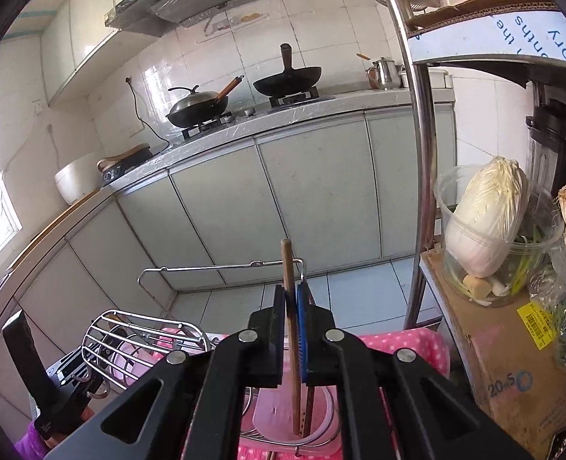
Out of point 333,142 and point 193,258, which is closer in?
point 333,142

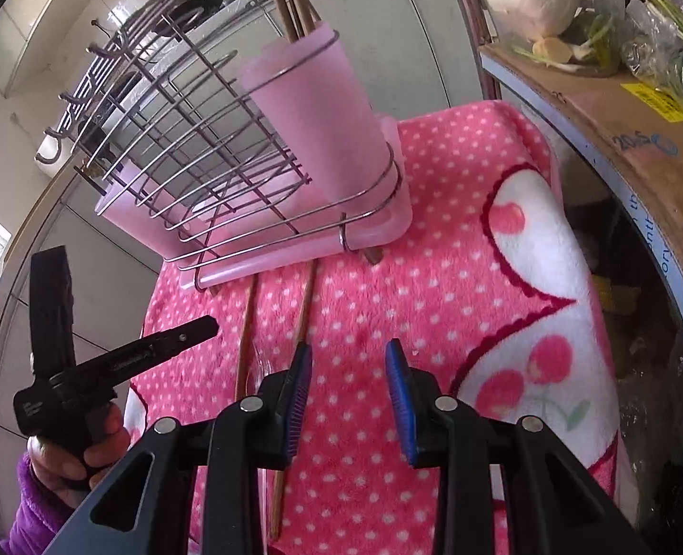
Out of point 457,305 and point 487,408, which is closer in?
point 487,408

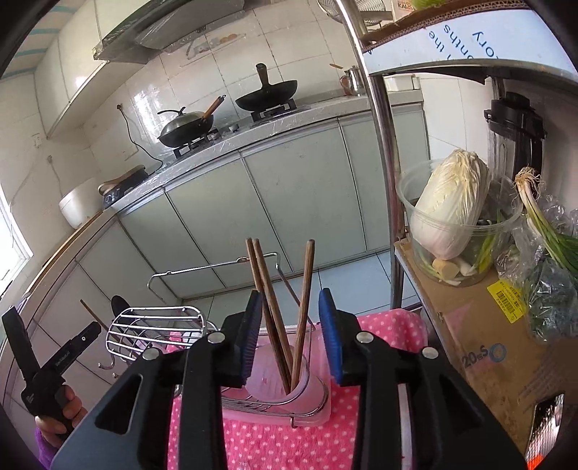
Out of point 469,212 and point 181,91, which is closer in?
point 469,212

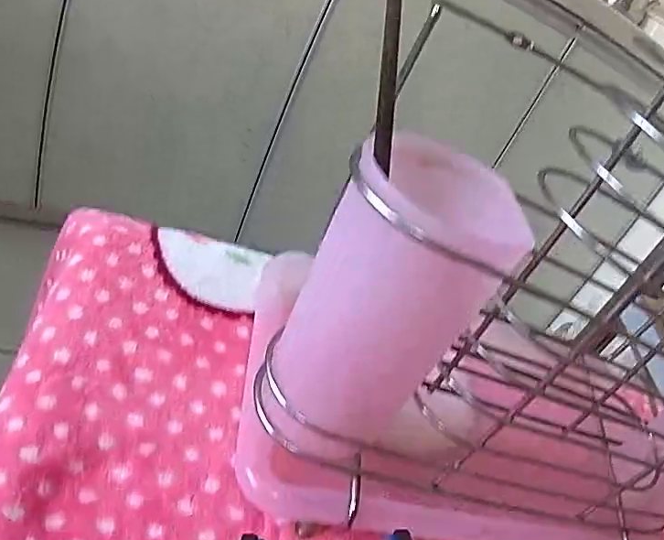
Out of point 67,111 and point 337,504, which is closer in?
point 337,504

